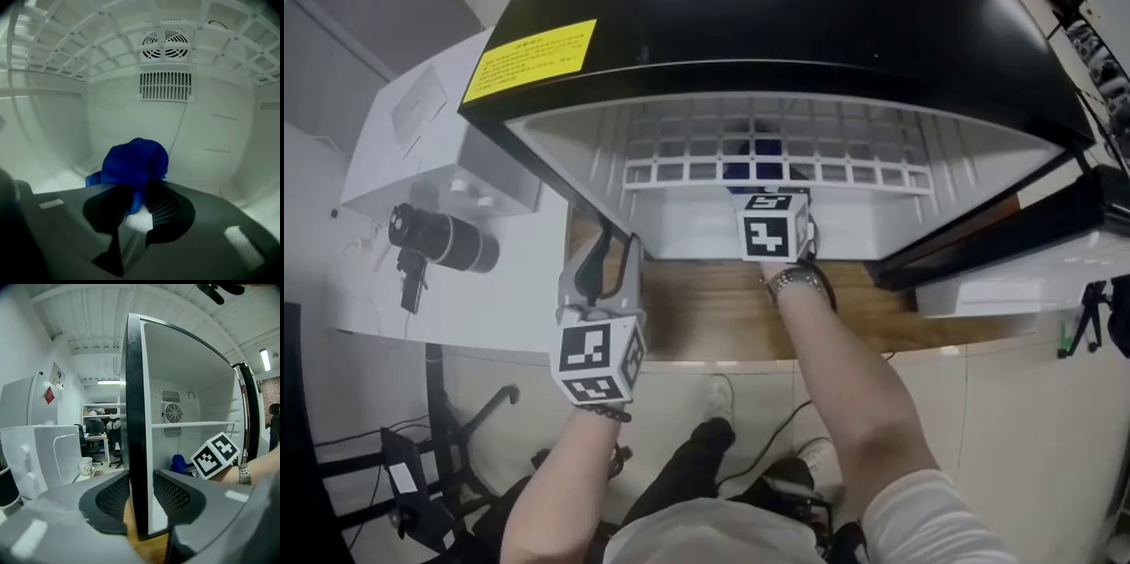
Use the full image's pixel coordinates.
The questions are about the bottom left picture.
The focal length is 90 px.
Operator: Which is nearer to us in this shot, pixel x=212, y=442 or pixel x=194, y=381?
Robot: Pixel x=212, y=442 is closest.
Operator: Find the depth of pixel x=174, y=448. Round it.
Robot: That's 14 inches.
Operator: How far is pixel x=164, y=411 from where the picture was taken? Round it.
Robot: It's roughly 13 inches from the lens.
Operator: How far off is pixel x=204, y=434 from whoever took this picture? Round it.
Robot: It's about 14 inches away.
